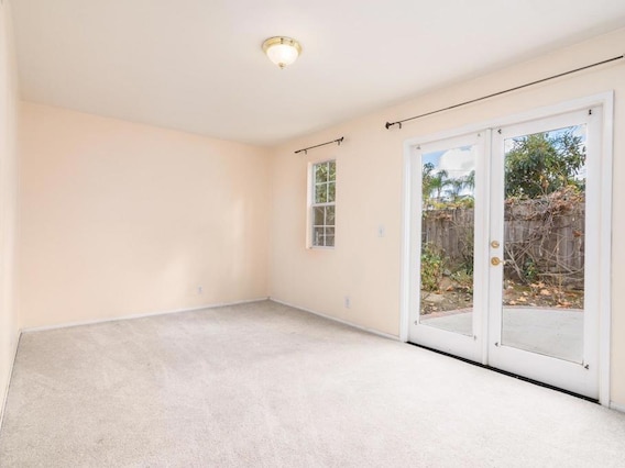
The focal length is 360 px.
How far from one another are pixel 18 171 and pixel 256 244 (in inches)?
123

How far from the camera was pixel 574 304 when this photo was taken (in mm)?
2650

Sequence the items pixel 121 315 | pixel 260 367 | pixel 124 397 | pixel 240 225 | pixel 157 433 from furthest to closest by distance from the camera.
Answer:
pixel 240 225
pixel 121 315
pixel 260 367
pixel 124 397
pixel 157 433

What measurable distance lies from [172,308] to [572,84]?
16.0 feet

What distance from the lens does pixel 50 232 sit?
3971mm

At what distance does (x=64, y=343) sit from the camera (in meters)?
3.50

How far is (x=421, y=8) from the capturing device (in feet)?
7.26

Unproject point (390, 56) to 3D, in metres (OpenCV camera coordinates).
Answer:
(0.60, -1.37, 2.80)

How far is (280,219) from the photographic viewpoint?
5658mm

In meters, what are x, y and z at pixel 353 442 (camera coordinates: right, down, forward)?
(0.22, 1.13, 1.95)

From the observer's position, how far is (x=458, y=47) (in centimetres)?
266

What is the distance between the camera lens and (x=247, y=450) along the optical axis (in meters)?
1.86

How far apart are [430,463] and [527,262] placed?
1825 millimetres

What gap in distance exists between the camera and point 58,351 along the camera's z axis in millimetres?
3277

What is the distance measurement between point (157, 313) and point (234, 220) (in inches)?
67.0

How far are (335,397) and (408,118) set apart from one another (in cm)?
274

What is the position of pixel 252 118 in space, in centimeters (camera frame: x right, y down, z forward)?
(-72, -139, 432)

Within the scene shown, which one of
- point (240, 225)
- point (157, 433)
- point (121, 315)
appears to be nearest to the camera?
point (157, 433)

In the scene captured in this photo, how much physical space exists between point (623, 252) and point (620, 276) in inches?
6.3

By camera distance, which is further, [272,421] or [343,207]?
[343,207]

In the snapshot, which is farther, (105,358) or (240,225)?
(240,225)

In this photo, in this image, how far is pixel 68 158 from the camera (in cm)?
407
